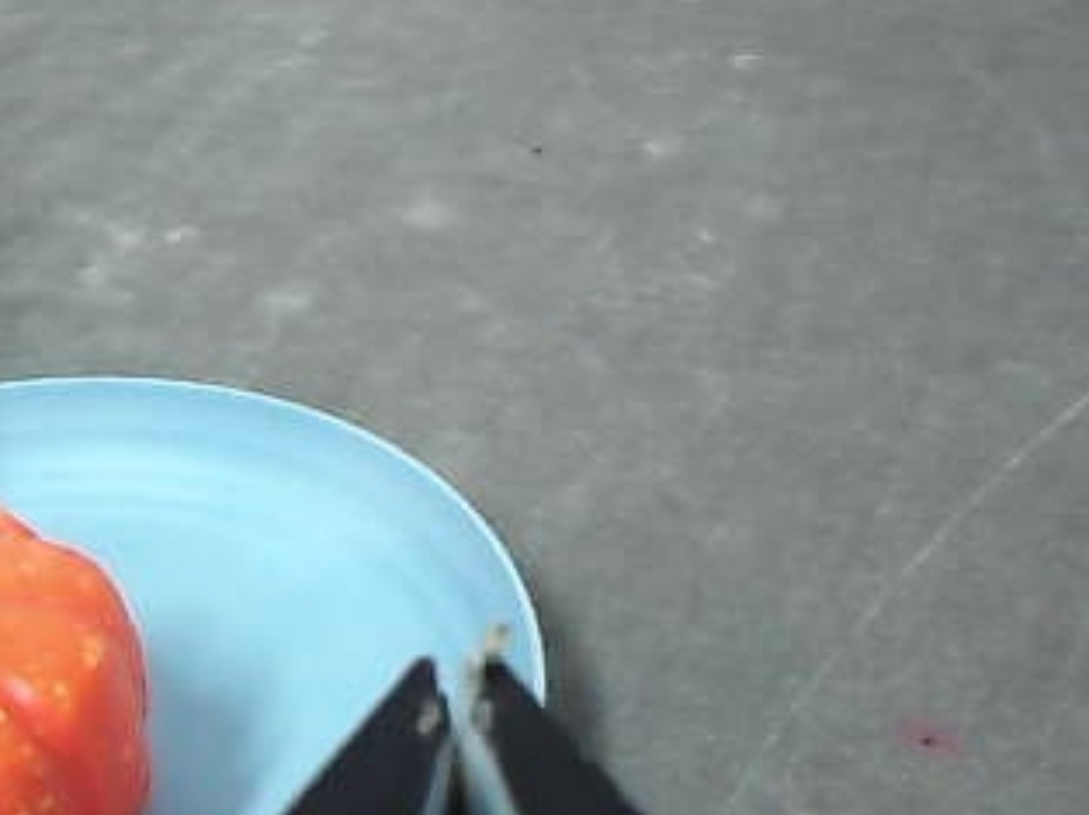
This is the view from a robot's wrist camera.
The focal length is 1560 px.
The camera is 21.6 cm above the work surface.
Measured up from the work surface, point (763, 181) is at 0.0 cm.
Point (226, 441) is 1.8 cm above the work surface.
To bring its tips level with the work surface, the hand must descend 12.1 cm.
